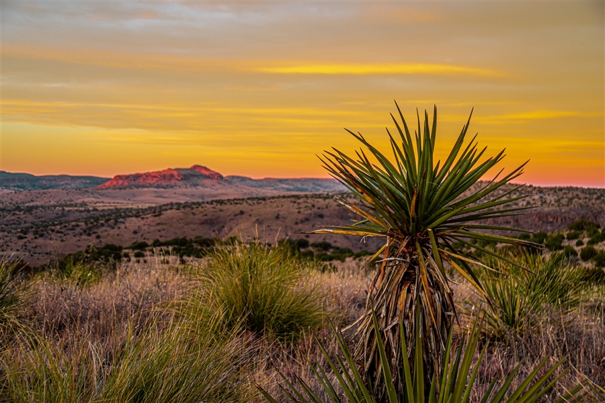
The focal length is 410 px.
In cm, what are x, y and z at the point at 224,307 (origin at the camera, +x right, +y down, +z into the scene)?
(-89, 120, 463)

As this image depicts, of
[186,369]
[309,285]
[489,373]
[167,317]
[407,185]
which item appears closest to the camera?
[407,185]

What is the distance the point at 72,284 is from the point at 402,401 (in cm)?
713

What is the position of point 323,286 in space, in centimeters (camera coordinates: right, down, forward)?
(36, 143, 689)

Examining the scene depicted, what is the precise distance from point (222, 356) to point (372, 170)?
6.59 ft

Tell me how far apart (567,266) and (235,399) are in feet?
20.2

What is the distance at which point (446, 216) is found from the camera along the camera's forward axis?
2045mm

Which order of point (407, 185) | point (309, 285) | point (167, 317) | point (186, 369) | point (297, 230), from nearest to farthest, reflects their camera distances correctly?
point (407, 185), point (186, 369), point (167, 317), point (309, 285), point (297, 230)

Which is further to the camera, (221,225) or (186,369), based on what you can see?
(221,225)

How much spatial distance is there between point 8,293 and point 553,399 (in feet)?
19.8

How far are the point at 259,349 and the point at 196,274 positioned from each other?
6.06ft

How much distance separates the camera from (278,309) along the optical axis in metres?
4.71

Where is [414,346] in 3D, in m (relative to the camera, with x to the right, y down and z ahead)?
(0.60, 0.78, 2.19)

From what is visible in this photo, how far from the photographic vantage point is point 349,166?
7.35 ft

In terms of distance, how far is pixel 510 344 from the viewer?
15.9 ft

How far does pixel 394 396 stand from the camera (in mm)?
1826

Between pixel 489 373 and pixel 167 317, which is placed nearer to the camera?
pixel 489 373

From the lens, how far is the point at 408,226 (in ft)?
7.38

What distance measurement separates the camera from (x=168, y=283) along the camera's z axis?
606cm

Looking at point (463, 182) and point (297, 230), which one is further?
point (297, 230)

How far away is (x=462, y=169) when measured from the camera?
2.12 metres

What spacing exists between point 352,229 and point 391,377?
0.85 metres

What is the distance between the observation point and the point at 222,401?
273cm
